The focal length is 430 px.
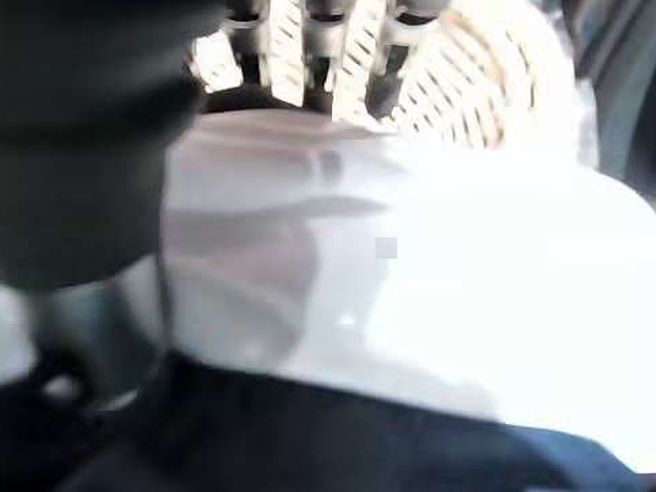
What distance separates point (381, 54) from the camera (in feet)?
0.454

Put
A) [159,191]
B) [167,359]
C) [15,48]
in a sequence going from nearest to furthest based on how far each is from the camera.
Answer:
[15,48]
[159,191]
[167,359]

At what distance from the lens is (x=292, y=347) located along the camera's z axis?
101 millimetres

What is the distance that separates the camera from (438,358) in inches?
4.19

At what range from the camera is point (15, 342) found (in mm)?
103

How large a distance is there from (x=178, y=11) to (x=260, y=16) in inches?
3.43

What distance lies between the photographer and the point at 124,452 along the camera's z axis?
0.091 m

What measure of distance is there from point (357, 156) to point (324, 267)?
0.031m

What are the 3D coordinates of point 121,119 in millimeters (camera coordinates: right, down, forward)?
(-28, -17, 54)

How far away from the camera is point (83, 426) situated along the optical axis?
0.089 metres

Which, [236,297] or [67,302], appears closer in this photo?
[67,302]

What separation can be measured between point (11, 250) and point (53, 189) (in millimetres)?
16

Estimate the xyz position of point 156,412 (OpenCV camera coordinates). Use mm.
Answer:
(-40, 39, 96)

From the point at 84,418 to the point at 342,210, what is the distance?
76 mm

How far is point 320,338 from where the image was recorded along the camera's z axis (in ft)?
0.336

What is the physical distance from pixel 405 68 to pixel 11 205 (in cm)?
12.5

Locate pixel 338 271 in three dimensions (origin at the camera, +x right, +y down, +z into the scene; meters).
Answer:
(0.002, 0.006, 0.105)

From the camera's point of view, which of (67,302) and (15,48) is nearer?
(15,48)

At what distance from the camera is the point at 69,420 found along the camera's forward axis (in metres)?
0.090

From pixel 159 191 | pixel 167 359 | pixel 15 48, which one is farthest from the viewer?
pixel 167 359

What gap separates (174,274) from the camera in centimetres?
10.2

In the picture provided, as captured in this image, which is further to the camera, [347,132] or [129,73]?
[347,132]

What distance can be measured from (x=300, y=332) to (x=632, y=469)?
0.271ft
